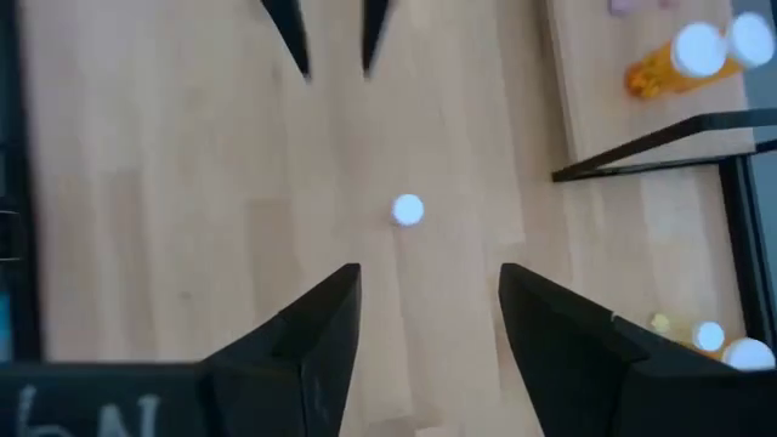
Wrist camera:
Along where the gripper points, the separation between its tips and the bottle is 224 mm.
